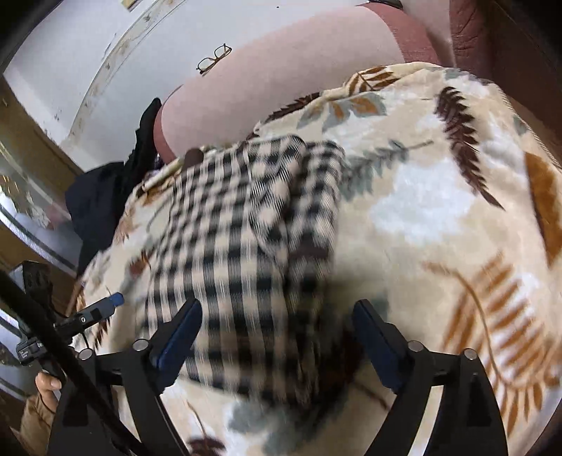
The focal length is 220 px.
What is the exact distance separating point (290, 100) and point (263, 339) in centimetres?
43.8

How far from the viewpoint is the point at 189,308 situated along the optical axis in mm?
97

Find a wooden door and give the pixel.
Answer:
[25,140]

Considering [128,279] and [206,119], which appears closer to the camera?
[128,279]

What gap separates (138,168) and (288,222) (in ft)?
2.080

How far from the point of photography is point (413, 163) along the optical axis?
189 millimetres

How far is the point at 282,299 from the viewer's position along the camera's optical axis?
0.154 m

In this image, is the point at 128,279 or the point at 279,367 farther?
the point at 128,279

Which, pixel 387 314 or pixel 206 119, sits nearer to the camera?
pixel 387 314

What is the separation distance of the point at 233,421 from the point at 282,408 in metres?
0.051

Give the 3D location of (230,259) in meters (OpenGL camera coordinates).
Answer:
(-0.040, -0.015, -0.180)

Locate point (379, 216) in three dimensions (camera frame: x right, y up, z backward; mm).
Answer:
(93, 23, -181)

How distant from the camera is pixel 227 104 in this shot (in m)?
0.420

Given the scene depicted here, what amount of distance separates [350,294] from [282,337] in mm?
65

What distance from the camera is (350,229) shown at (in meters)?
0.195

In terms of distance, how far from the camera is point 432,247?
0.138 m

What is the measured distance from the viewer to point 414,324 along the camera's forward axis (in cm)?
12.3

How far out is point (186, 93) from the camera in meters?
0.443
